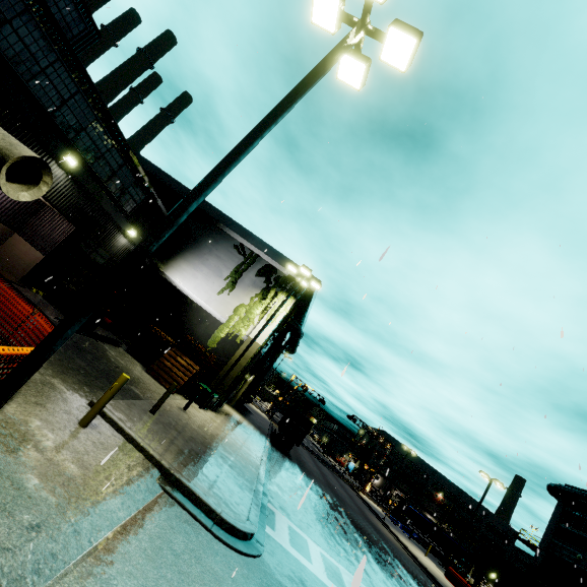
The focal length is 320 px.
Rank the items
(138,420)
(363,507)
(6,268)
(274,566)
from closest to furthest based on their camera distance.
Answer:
(274,566) → (138,420) → (6,268) → (363,507)

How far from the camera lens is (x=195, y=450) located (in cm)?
1047

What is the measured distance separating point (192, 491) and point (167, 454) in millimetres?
1365

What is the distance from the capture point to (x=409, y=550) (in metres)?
28.2

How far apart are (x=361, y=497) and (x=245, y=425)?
2907 centimetres

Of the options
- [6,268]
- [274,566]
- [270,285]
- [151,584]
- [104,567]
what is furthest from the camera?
[270,285]

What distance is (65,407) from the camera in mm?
7071

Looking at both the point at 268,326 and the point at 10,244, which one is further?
the point at 268,326

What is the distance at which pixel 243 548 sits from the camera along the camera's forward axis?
7.29 m

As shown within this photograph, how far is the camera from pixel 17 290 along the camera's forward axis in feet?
25.1

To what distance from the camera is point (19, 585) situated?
10.5 feet

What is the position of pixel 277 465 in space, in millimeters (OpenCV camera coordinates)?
(-1083, 11124, 20748)

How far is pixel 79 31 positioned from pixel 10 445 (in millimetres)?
16544

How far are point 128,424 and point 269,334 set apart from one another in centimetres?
1285

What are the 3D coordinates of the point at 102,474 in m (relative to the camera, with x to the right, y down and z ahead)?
(-3.56, 3.35, 5.81)

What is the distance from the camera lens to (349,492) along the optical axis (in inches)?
1616

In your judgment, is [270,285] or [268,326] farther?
[270,285]

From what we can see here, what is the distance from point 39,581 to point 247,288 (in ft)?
62.8

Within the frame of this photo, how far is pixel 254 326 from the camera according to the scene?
21.4 m

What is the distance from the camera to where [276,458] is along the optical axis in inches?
908

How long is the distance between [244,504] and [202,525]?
251 cm

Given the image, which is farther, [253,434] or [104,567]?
[253,434]

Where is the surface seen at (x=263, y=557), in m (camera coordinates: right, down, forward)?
(-0.76, 6.48, 7.84)
